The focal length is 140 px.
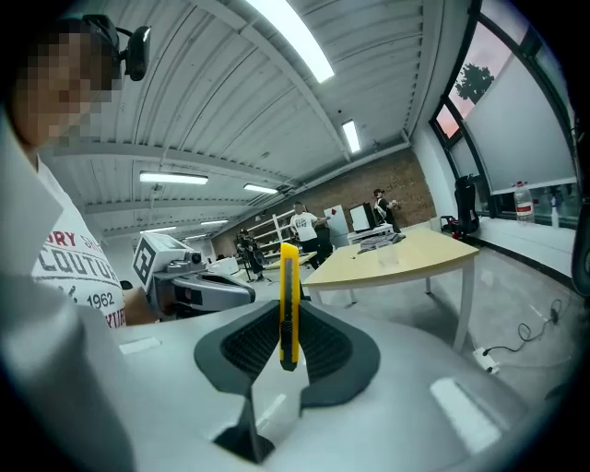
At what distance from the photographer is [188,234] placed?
5.107 meters

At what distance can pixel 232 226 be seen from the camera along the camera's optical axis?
18.259 ft

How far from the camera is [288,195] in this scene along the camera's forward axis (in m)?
5.184

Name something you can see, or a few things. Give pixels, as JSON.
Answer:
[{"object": "knife", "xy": [288, 303]}]

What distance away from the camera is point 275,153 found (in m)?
2.857

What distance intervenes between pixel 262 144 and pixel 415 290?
342.2 cm

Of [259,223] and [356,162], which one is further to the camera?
[259,223]

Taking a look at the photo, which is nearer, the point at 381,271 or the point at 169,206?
the point at 381,271

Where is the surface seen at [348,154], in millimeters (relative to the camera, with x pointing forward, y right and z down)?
(3354, 1530, -2205)

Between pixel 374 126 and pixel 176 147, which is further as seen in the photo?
pixel 374 126

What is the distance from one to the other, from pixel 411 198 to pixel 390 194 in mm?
640

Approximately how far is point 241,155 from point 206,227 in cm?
402.5

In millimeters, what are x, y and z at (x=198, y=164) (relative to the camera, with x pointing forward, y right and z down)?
(2053, -1647, -1252)

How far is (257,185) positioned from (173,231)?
4.259 metres

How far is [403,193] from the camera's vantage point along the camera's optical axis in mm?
3347

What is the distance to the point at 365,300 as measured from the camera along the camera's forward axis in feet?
5.394

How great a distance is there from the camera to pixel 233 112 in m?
1.483

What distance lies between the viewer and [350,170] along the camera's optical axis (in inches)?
159.72
